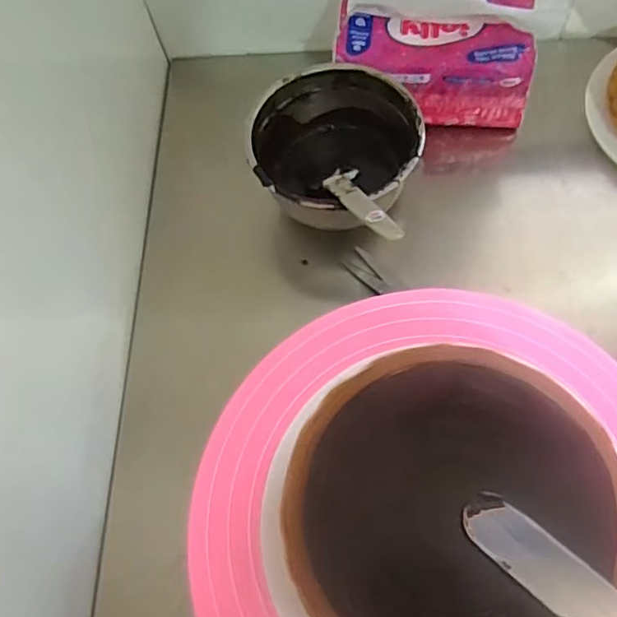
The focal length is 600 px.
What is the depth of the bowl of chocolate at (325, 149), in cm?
56.4
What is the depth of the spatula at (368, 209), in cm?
46.9
